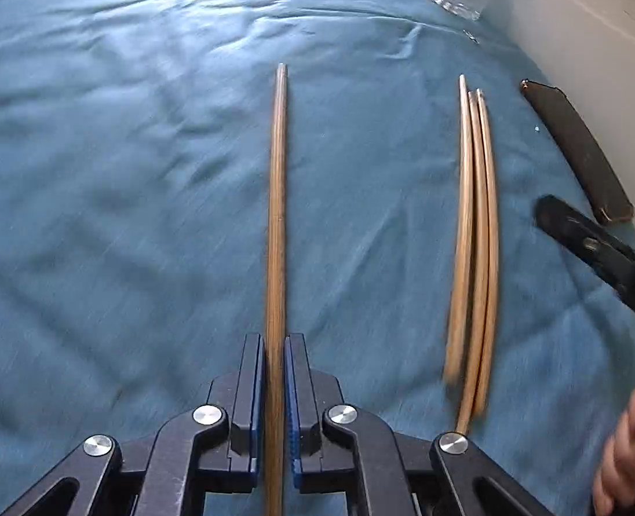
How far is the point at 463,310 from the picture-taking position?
153 millimetres

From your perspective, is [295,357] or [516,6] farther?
[516,6]

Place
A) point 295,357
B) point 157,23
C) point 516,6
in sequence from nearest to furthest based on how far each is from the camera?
1. point 295,357
2. point 157,23
3. point 516,6

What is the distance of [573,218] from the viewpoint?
0.145 m

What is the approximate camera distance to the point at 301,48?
217 mm

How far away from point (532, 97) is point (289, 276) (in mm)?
307

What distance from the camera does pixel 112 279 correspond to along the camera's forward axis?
125 mm

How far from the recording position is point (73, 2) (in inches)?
7.89

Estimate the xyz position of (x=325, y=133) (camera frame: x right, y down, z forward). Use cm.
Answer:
(0.5, -6.7, 18.5)

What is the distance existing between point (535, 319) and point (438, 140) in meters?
0.123

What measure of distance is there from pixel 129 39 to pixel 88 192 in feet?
0.443

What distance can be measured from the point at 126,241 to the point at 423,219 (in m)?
0.141

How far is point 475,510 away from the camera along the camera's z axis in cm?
4.6

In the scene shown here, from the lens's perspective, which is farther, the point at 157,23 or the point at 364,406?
the point at 157,23

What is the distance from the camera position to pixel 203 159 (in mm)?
159

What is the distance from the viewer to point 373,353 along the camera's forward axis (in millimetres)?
141

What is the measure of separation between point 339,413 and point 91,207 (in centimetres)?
13.4

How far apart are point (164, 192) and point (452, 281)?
141 millimetres

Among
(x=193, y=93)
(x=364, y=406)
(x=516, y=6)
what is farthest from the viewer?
(x=516, y=6)

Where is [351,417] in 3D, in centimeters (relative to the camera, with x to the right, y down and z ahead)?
(0.8, 3.6, 7.5)

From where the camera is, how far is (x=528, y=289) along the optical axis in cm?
17.8

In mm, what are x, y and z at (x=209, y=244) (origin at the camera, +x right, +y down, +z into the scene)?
(-44, -5, 142)

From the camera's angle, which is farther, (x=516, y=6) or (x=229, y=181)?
(x=516, y=6)
